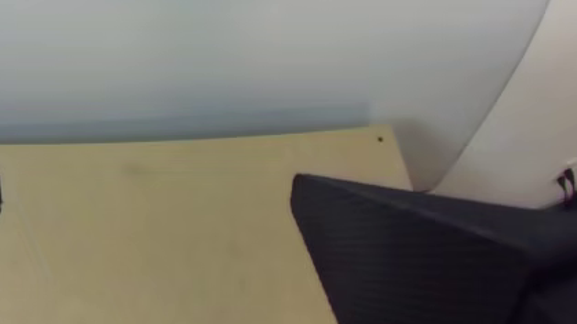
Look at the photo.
Prompt: camera to the spot at pixel <238, 195> distance pls
Response: around 0.514m

Prompt: From the viewpoint of this shot, is the spot at pixel <103, 302> under 0.2m away?
Response: no

Prompt: Is the spot at pixel <530, 203> nearer to the camera than the spot at pixel <36, 286>, or the other way round?
Response: the spot at pixel <36, 286>

Prompt: Give the 3D distance separating the spot at pixel <36, 286> and the spot at pixel <138, 288>.
Response: around 0.103m

Prompt: the depth at the spot at pixel <203, 268>?
Response: around 0.462m

Prompt: How far does the spot at pixel <101, 79> lie from the point of view of this shot?
Response: around 0.506m

